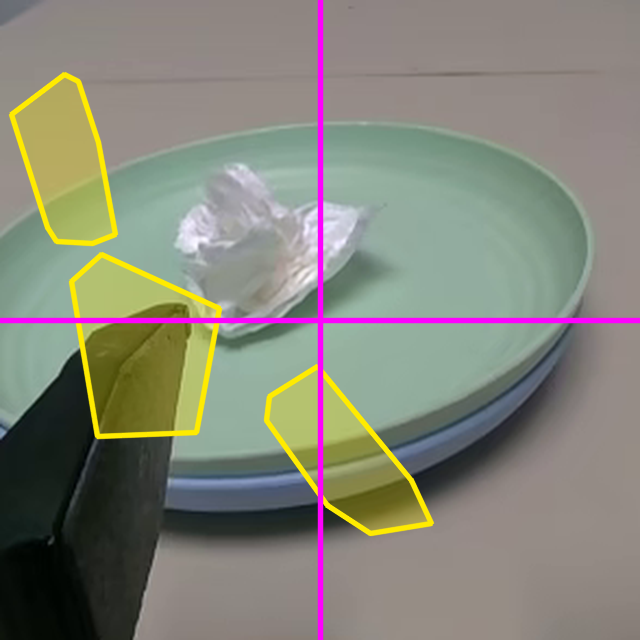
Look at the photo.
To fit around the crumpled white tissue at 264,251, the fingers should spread 5 cm.
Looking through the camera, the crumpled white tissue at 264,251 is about 25 cm away.
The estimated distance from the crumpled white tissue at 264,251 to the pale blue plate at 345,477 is 8 cm.
